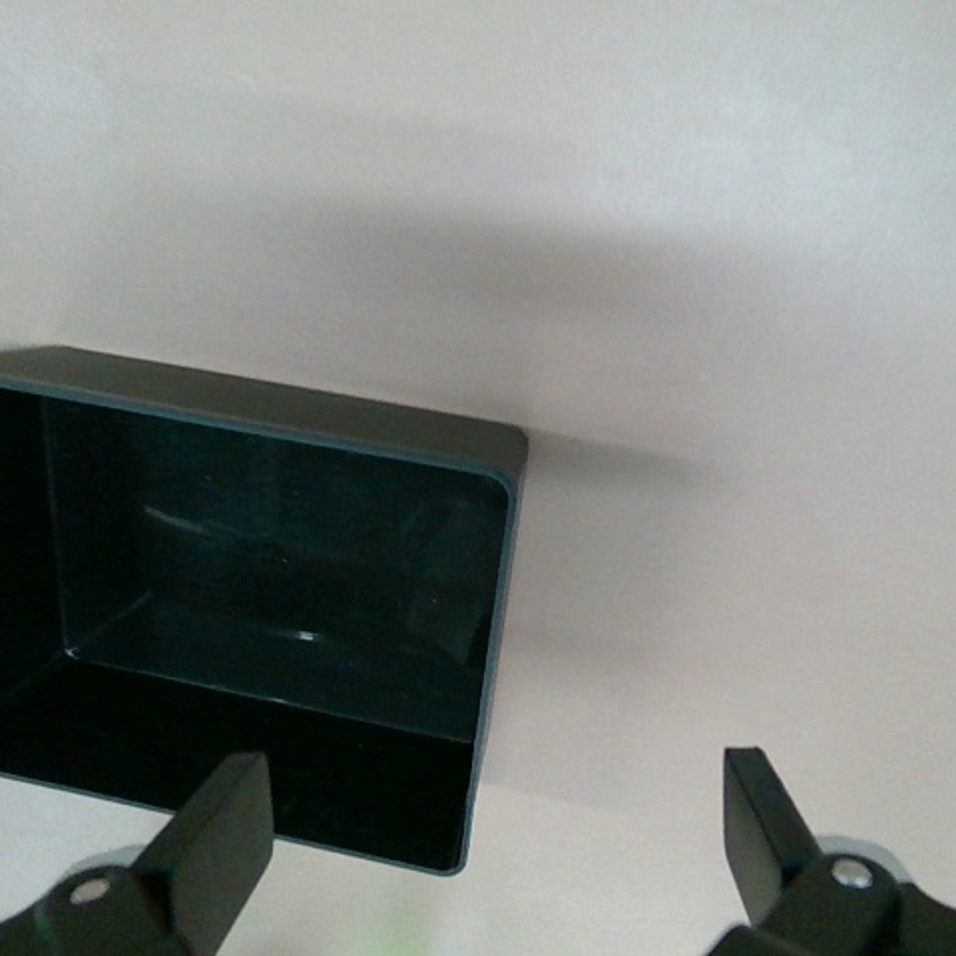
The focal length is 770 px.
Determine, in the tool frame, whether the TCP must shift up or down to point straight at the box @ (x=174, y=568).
Move the gripper down.
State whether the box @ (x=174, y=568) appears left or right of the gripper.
Should be left.
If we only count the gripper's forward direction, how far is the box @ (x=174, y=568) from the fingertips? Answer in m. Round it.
I'd say 0.34 meters.
